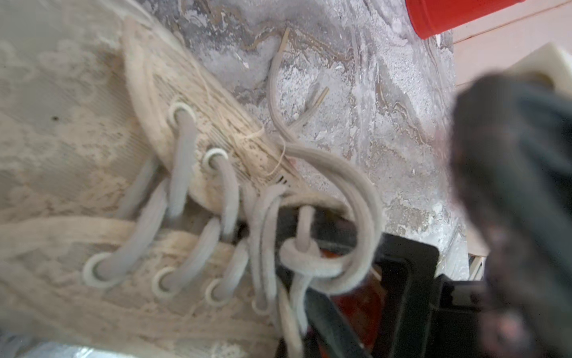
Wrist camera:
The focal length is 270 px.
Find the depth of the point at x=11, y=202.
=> I'd estimate 8.5cm.
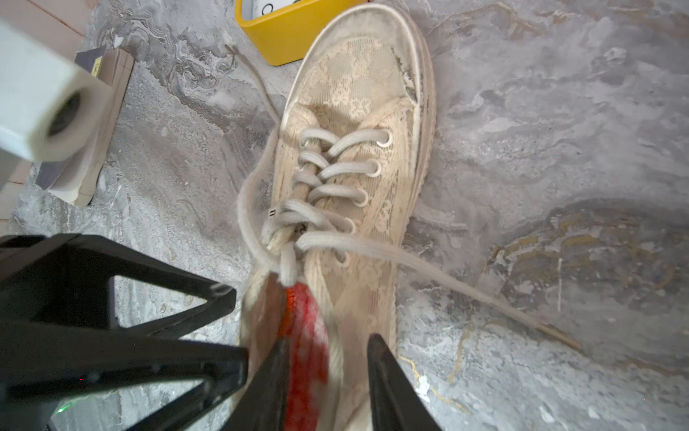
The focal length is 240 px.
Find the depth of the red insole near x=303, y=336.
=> I'd estimate 10.2cm.
